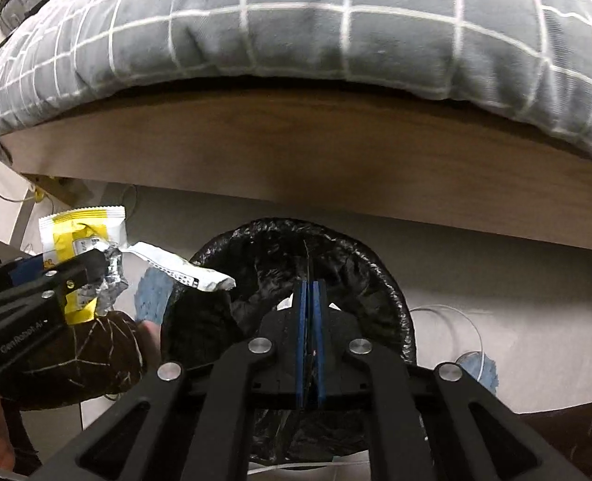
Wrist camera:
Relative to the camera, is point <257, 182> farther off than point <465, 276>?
no
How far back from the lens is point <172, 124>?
21.5 cm
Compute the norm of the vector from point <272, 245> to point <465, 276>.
40.2 cm
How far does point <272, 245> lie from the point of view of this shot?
34.2 cm
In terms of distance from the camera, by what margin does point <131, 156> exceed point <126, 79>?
15.2 cm
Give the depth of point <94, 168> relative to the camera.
35.9 cm
